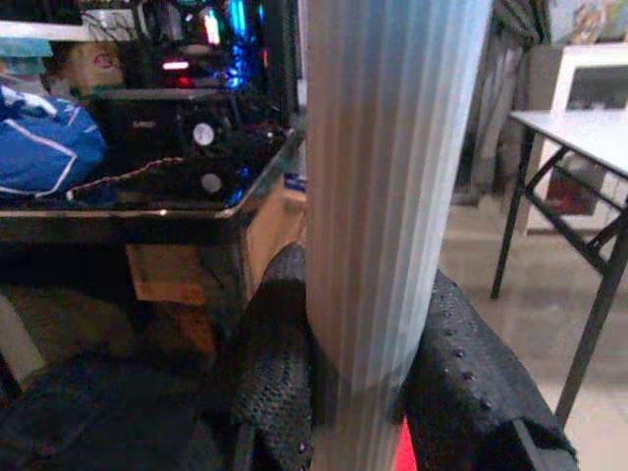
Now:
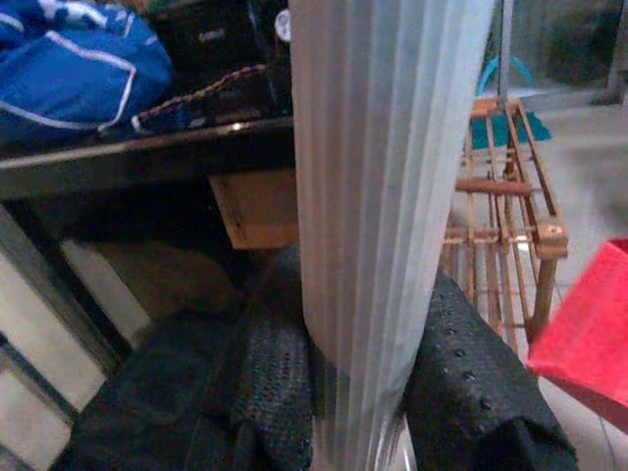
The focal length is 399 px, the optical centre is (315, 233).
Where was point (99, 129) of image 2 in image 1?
[36, 196]
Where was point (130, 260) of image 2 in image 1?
[36, 304]
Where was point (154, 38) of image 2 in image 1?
[94, 127]
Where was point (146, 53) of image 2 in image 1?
[85, 139]
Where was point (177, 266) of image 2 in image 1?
[83, 312]
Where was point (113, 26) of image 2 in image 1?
[60, 116]
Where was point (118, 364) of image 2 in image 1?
[2, 406]
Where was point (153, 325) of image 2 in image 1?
[47, 368]
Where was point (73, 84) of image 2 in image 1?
[20, 160]
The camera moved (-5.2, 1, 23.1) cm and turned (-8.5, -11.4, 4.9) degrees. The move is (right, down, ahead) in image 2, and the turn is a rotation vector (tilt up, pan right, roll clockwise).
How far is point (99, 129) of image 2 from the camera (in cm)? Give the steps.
Same point in image 1: (36, 196)
Lens distortion: small
Without the rotation = (36, 196) rotated by (8.5, 11.4, -4.9) degrees = (133, 161)
Shift in x = 133 - 99 = 34 px
Pixels from centre = 133 - 315 = -182 px
Depth = (focal length * move right - pixels from centre * move ahead) / shift = (399 * (-5.2) - (-182) * 23.1) / 34 = (-2074.8 - (-4204.2)) / 34 = 2129.4 / 34 = 62.6 cm
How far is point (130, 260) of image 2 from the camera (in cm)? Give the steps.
Same point in image 1: (36, 304)
Lens distortion: small
Without the rotation = (36, 304) rotated by (8.5, 11.4, -4.9) degrees = (148, 257)
Shift in x = 148 - 130 = 18 px
Pixels from centre = 148 - 315 = -167 px
Depth = (focal length * move right - pixels from centre * move ahead) / shift = (399 * (-5.2) - (-167) * 23.1) / 18 = (-2074.8 - (-3857.7)) / 18 = 1782.9 / 18 = 99.1 cm
